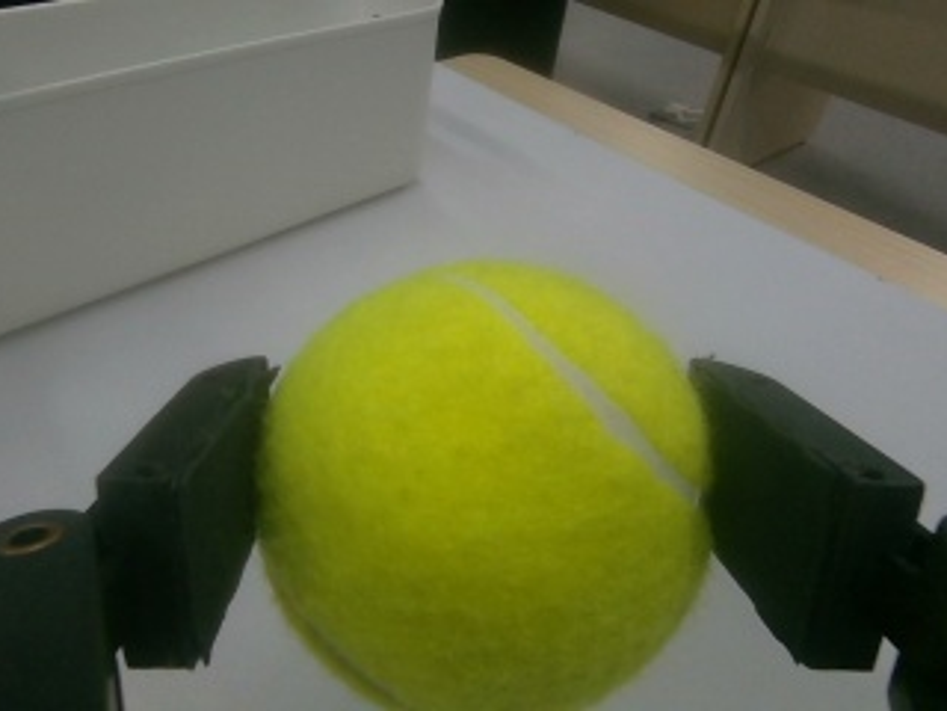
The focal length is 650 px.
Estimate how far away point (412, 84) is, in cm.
32.0
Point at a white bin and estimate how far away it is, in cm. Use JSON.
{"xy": [48, 149], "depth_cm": 23.0}
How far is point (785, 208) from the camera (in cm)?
40.8
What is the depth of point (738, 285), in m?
0.31
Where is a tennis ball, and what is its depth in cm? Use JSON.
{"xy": [483, 472], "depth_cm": 6.2}
